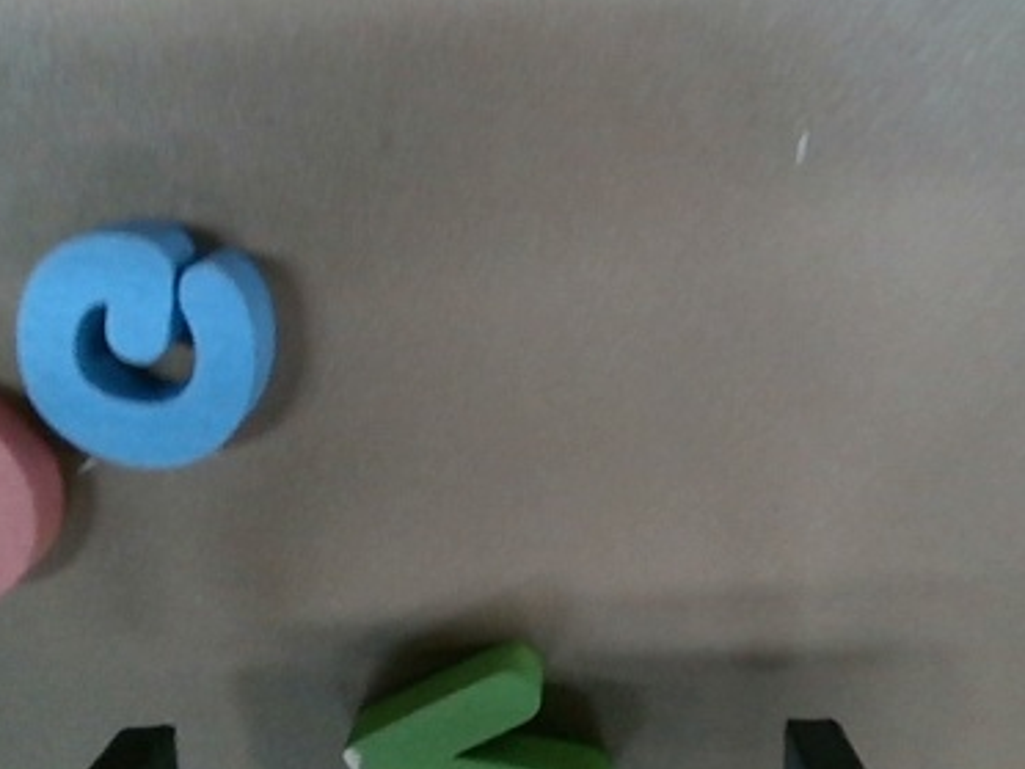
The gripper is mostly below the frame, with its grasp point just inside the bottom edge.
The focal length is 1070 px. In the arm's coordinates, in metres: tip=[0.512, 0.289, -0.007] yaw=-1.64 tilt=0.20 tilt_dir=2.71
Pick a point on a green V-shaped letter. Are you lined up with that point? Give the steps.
Green V-shaped letter: at (483, 764)
Spot straight below the gripper: (481, 745)
Offset right in the picture ≈ 0.002 m
Offset up in the picture ≈ 0.005 m
Picture right, in the arm's axes = (cos(yaw), sin(yaw)) = (cos(-1.64), sin(-1.64)) = (-0.069, -0.998)
Picture up, in the arm's axes = (-sin(yaw), cos(yaw)) = (0.998, -0.069)
Move = offset right × picture right + offset up × picture up = 0.002 × (-0.069, -0.998) + 0.005 × (0.998, -0.069) = (0.005, -0.002) m
Goal = tip + move = (0.512, 0.289) + (0.005, -0.002) = (0.517, 0.287) m
Distance to move = √(0.005² + (-0.002)²) = 0.005 m
Lined up (within 0.02 m)? 0.005 < 0.02, so yes
